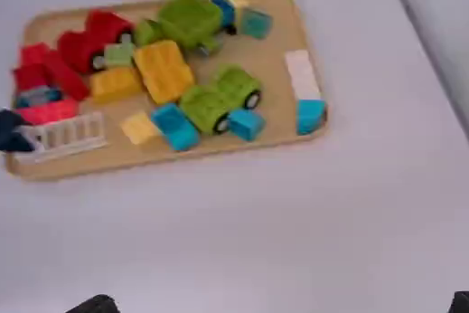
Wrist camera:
In real life, the one that is shorter in length out of the yellow lego block @ (167, 77) and the blue block @ (246, 124) is the blue block.
The vertical direction in the picture that takes the wooden tray @ (261, 57) to the green vehicle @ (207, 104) is down.
compared to the blue block @ (246, 124), the yellow lego block @ (167, 77) is more to the left in this shot.
